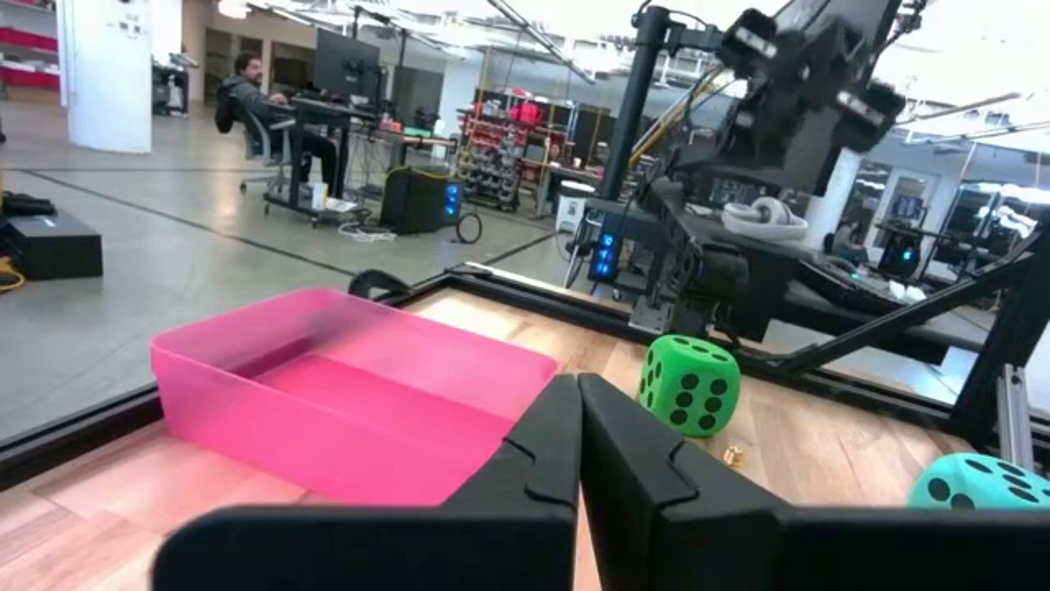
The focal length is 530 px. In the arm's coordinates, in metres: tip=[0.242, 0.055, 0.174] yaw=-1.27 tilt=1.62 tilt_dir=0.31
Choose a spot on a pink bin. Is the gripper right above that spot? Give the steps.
Pink bin: at (346, 394)
Spot straight below the gripper: below the image
Gap right in the image ≈ -0.134 m
Gap up in the image ≈ 0.319 m
Image right, in the arm's axes = (cos(yaw), sin(yaw)) = (cos(-1.27), sin(-1.27)) = (0.296, -0.955)
Image up, in the arm's axes = (-sin(yaw), cos(yaw)) = (0.955, 0.296)
Move = gap right × image right + gap up × image up = -0.134 × (0.296, -0.955) + 0.319 × (0.955, 0.296) = (0.265, 0.222) m
Target = tip + move = (0.242, 0.055) + (0.265, 0.222) = (0.507, 0.277) m
Length of the move = √(0.265² + 0.222²) = 0.346 m
Lined up (within 0.02 m)? 0.346 ≥ 0.02, so no
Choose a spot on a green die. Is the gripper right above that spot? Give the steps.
Green die: at (689, 386)
Spot straight below the gripper: below the image
Gap right in the image ≈ 0.172 m
Gap up in the image ≈ 0.357 m
Image right, in the arm's axes = (cos(yaw), sin(yaw)) = (cos(-1.27), sin(-1.27)) = (0.296, -0.955)
Image up, in the arm's axes = (-sin(yaw), cos(yaw)) = (0.955, 0.296)
Move = gap right × image right + gap up × image up = 0.172 × (0.296, -0.955) + 0.357 × (0.955, 0.296) = (0.392, -0.059) m
Target = tip + move = (0.242, 0.055) + (0.392, -0.059) = (0.634, -0.004) m
Length of the move = √(0.392² + (-0.059)²) = 0.396 m
Lined up (within 0.02 m)? 0.396 ≥ 0.02, so no
